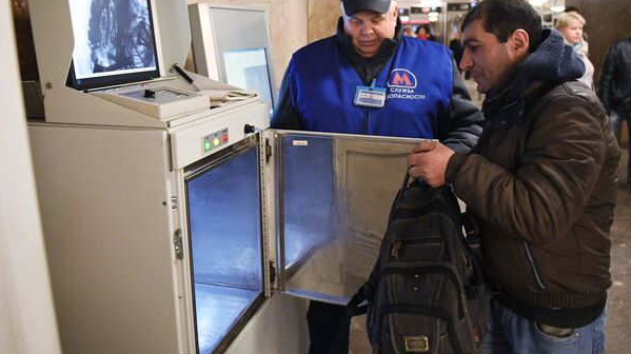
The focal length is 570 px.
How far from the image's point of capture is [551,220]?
1.34m

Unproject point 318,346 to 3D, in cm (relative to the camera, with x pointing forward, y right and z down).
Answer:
(243, 1, 72)

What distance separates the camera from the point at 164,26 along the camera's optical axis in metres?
2.05

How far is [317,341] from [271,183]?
0.77 metres

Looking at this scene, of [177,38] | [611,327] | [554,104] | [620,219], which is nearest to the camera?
[554,104]

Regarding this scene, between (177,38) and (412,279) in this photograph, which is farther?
(177,38)

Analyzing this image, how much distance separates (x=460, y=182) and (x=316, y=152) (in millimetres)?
745

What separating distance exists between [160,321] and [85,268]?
0.27 metres

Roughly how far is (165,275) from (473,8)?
3.67 ft

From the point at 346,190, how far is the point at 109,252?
0.88 meters

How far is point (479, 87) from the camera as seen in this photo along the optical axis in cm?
163

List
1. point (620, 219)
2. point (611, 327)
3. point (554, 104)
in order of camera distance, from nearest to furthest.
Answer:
point (554, 104)
point (611, 327)
point (620, 219)

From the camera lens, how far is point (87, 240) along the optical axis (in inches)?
63.3

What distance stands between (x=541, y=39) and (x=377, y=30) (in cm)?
76

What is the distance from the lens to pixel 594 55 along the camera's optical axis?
355 inches

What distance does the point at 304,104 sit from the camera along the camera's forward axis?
220 centimetres

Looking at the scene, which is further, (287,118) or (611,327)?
(611,327)

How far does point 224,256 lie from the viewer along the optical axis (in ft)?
7.41

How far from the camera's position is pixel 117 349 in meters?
1.69

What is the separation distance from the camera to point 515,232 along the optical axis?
1.38 m

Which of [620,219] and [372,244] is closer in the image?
[372,244]

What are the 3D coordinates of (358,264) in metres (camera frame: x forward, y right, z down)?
(2.18, 0.17, 0.34)

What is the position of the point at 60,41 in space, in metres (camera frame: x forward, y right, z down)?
(1.47, -0.66, -0.35)
